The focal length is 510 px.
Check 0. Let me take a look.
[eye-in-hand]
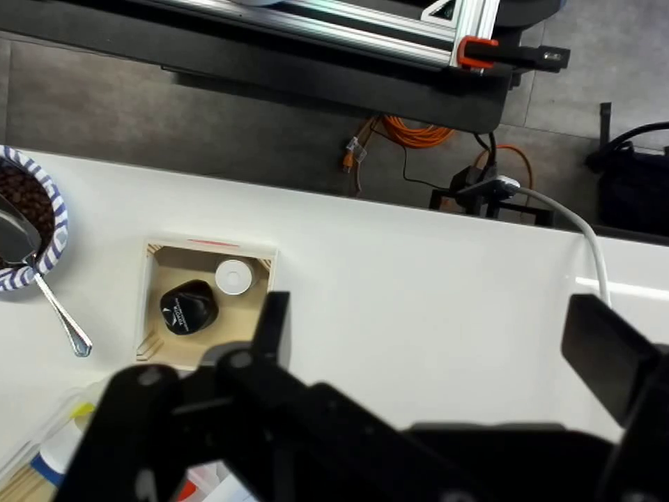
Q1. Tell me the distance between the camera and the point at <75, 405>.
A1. About 22.6 inches.

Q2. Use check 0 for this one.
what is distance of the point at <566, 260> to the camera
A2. About 23.9 inches.

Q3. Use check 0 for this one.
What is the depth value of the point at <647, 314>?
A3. About 24.6 inches.

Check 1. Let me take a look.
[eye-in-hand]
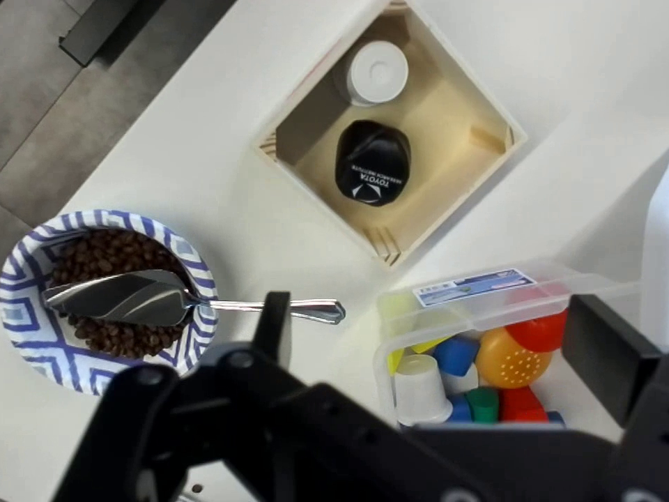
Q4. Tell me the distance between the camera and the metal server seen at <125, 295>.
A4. About 14.8 inches.

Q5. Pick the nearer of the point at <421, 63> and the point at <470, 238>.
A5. The point at <421, 63>.

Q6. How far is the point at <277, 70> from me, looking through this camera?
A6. About 14.3 inches.

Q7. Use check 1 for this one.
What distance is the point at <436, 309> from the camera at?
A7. About 13.9 inches.

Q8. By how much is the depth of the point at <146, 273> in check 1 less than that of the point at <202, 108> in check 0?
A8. 42.4 inches.

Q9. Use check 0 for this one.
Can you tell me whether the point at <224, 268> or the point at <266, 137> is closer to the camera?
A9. The point at <224, 268>.

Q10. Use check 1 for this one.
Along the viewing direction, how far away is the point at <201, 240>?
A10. About 15.7 inches.

